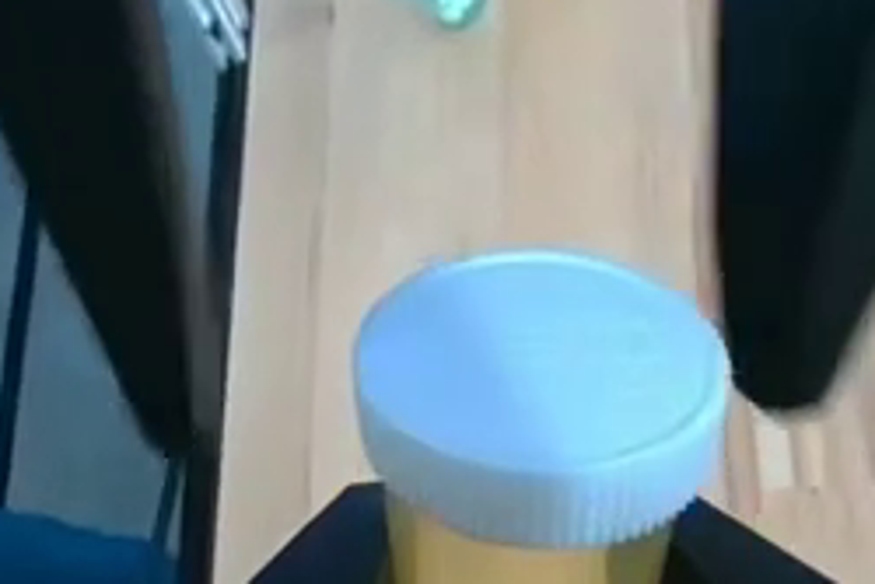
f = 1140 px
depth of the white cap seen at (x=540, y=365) 83mm, roughly.
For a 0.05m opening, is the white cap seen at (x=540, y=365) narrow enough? Yes.
